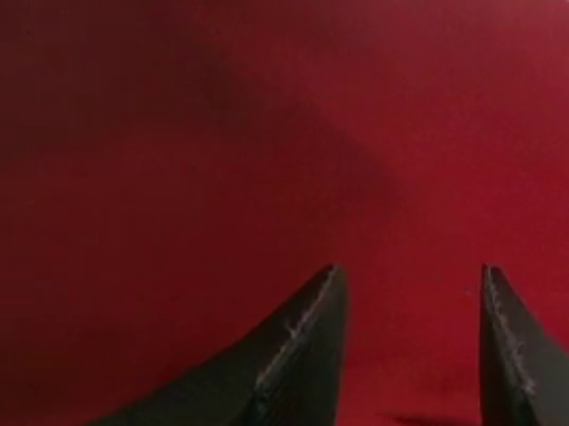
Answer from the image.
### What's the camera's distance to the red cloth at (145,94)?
151 millimetres.

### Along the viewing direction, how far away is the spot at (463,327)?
206 millimetres.

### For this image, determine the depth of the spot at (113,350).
172 millimetres.

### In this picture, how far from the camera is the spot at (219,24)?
149 millimetres.

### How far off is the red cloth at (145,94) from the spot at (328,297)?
50 millimetres.

